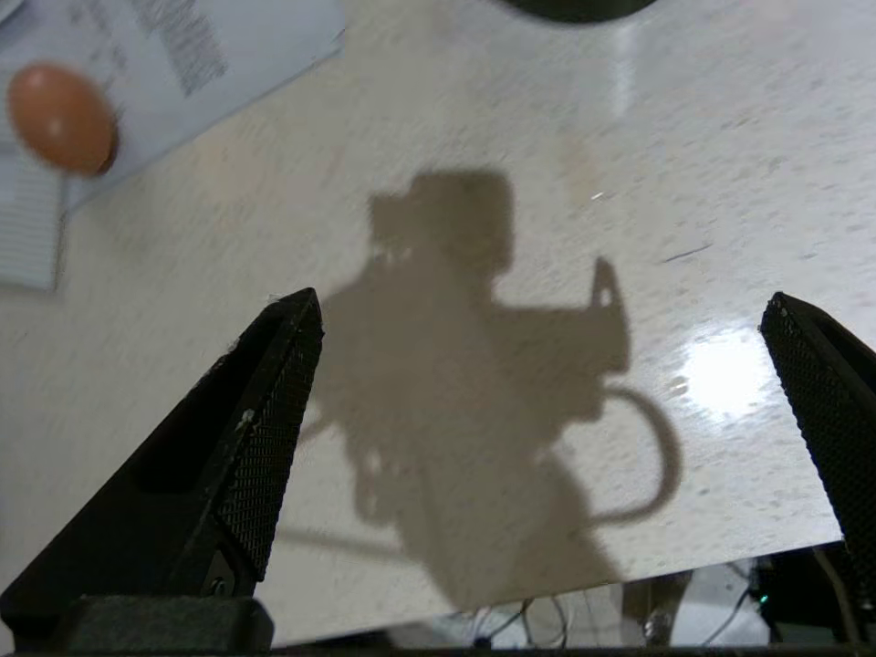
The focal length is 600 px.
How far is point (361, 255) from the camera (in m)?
0.32
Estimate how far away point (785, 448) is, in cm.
28.4
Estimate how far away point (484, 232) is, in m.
0.31
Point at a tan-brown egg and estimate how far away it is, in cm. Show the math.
Pixel: (60, 119)
Endpoints: (40, 158), (87, 78)
Size in the image = sqrt((87 - 40)**2 + (158 - 78)**2) = 93 px
True size ~ 5.0 cm
Distance from the camera = focal length * true size / size in the image = 600 * 5.0 / 93 = 32.3 cm
